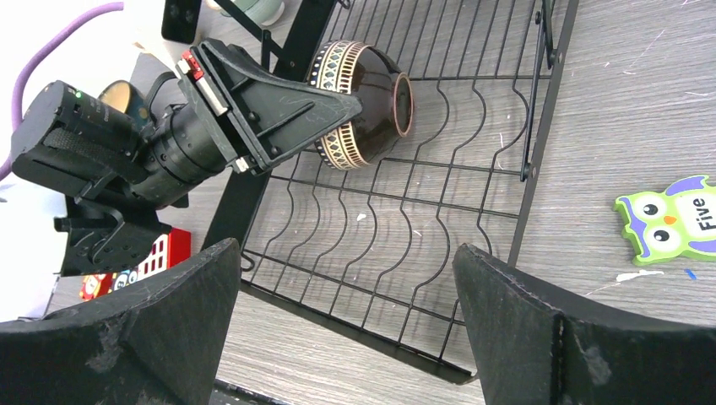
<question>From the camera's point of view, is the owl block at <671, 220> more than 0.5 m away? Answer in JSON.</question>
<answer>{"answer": false}</answer>
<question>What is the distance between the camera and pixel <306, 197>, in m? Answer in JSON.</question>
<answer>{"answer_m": 0.421}</answer>
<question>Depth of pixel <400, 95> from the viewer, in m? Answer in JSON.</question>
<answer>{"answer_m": 0.303}</answer>
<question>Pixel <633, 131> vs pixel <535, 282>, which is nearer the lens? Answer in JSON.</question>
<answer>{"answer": "pixel <535, 282>"}</answer>
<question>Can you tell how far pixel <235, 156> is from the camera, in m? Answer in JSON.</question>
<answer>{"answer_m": 0.261}</answer>
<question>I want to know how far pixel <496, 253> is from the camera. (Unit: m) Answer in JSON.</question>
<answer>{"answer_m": 0.300}</answer>
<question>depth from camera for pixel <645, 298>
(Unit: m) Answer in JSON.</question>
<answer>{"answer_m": 0.250}</answer>
